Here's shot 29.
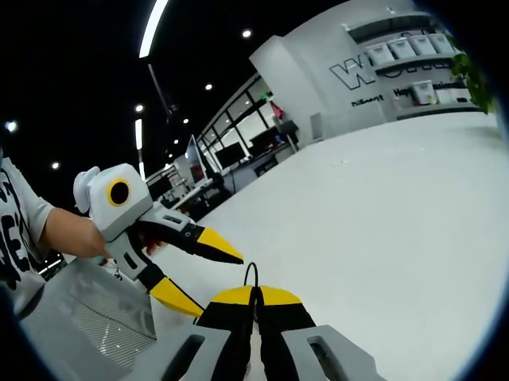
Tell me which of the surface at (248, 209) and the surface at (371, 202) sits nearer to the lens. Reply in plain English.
The surface at (371, 202) is nearer.
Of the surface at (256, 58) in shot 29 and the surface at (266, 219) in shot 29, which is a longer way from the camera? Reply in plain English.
It's the surface at (256, 58) in shot 29.
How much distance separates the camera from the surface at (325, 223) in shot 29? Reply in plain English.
Roughly 23.9 cm from the viewpoint.
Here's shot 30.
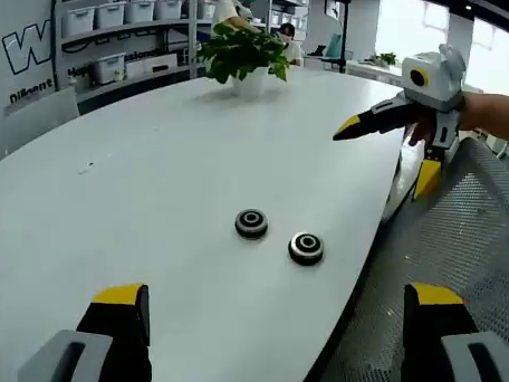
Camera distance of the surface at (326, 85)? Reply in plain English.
Maybe 114.8 cm.
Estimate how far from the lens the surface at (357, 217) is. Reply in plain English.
33.7 cm or so.
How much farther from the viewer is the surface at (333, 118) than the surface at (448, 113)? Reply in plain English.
Close to 47.2 cm.
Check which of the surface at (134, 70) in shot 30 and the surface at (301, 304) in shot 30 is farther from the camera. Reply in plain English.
the surface at (134, 70) in shot 30
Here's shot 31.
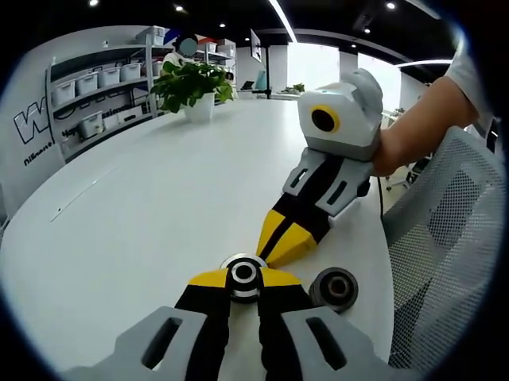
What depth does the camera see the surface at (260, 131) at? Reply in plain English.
49.6 cm or so.
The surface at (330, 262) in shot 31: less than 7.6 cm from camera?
no
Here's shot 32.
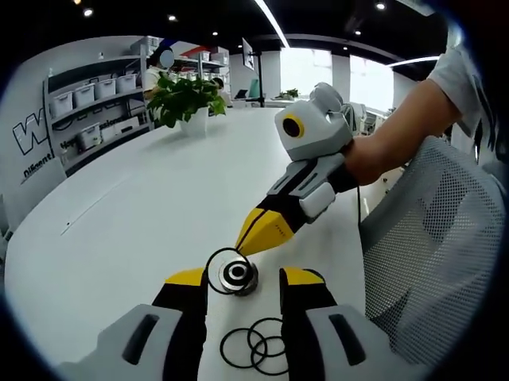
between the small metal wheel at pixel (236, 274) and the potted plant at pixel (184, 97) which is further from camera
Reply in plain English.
Probably the potted plant.
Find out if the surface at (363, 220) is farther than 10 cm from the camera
yes
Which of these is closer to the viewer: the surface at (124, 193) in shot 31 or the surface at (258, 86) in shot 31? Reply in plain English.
Closer: the surface at (124, 193) in shot 31
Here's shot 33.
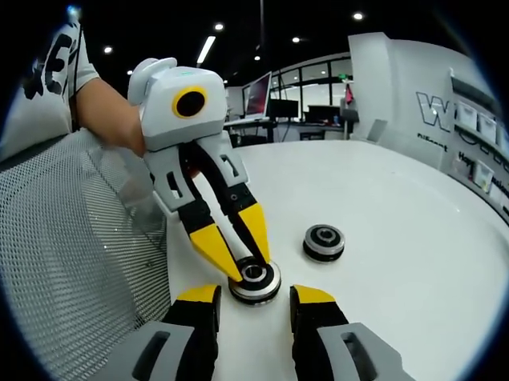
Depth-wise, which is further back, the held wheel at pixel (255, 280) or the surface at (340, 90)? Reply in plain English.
the surface at (340, 90)
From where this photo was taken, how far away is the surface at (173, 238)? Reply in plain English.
Maybe 18.6 cm.
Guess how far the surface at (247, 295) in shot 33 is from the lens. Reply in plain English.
Estimated at 10.3 cm.
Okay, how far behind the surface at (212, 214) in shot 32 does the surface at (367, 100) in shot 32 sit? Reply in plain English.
About 335.0 cm further away.
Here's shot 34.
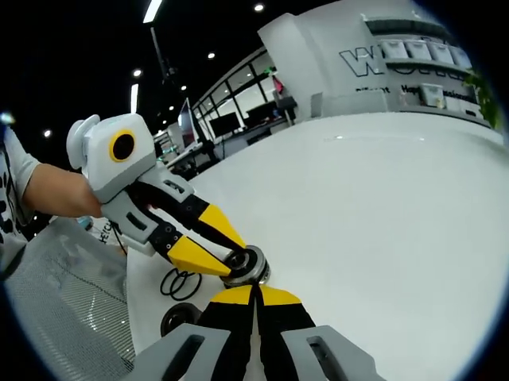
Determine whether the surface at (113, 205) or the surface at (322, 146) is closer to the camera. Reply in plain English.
That would be the surface at (113, 205).
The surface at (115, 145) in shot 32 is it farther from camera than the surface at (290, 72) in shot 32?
no
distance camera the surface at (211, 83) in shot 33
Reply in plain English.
Estimated at 9.3 cm.
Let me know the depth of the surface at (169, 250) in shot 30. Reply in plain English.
It's about 29.6 cm away.
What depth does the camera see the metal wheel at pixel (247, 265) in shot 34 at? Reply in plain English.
Its depth is about 12.4 cm.
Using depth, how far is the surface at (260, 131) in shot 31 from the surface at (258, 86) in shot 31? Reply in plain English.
Around 159.3 cm.
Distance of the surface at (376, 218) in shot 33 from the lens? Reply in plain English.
The surface at (376, 218) in shot 33 sits about 19.7 cm away.
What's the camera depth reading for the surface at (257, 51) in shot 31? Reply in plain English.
Looks like 141.5 cm.
